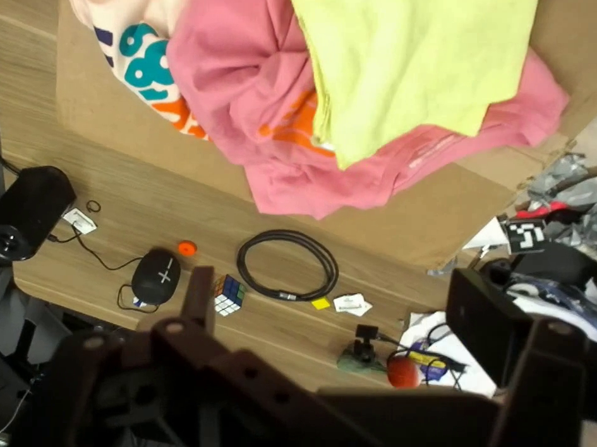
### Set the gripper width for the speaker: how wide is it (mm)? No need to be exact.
94

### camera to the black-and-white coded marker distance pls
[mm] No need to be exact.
787

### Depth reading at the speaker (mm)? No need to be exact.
966

